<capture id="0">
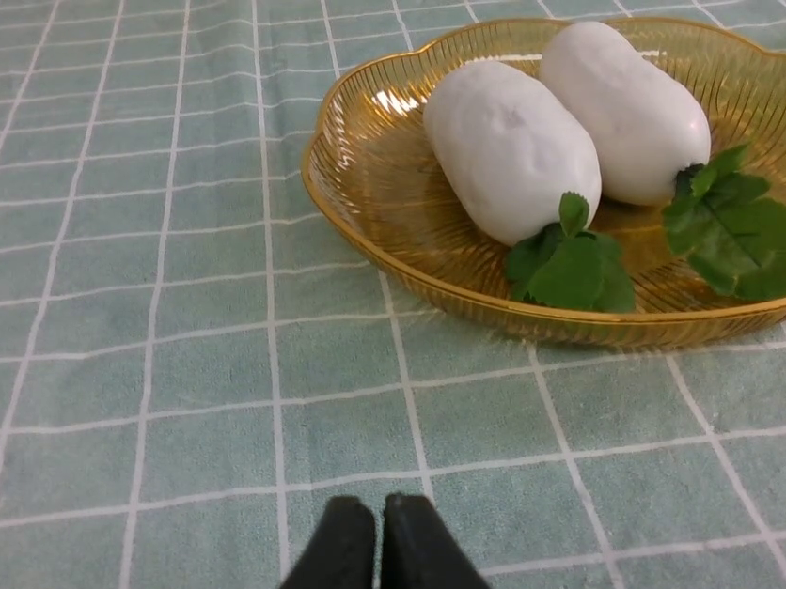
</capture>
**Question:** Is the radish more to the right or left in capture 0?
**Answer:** right

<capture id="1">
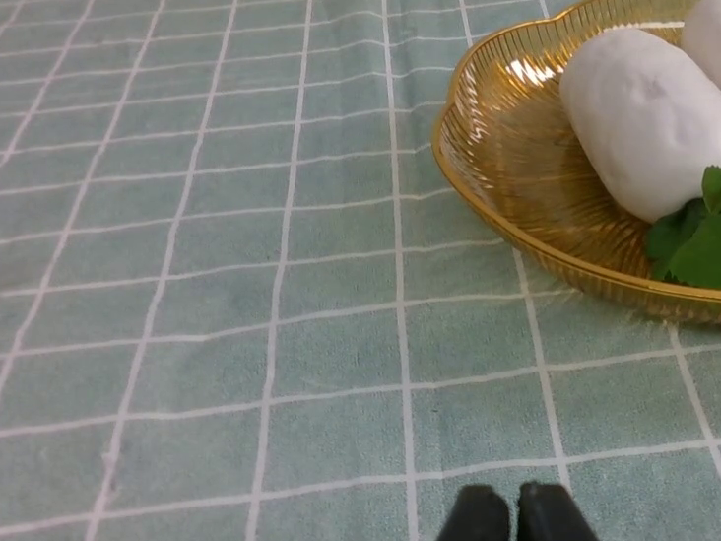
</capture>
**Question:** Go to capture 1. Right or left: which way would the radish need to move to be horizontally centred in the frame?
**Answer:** left

